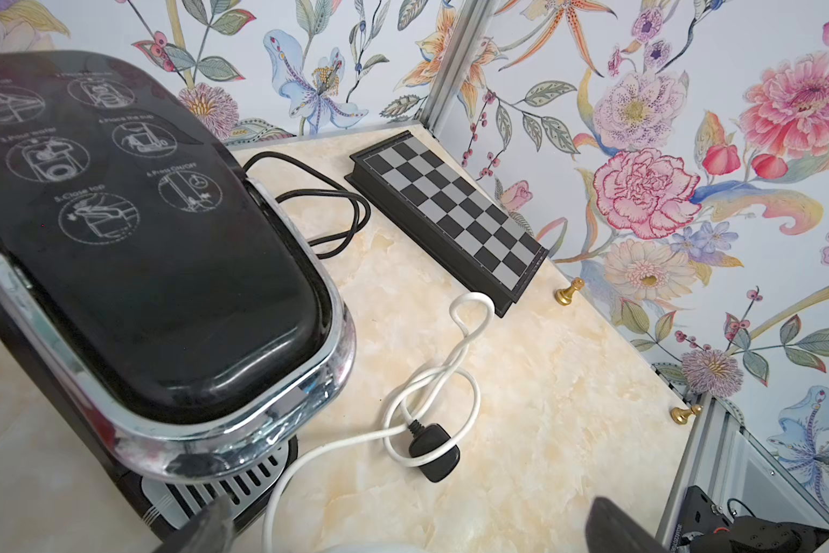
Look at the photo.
Length of the chessboard (cm)? Round it.
32 cm
Please report the distance between the lens and the black coffee machine. Answer in cm. Round it.
12 cm
Give me the depth of the chessboard. Answer in cm. Round it.
55 cm
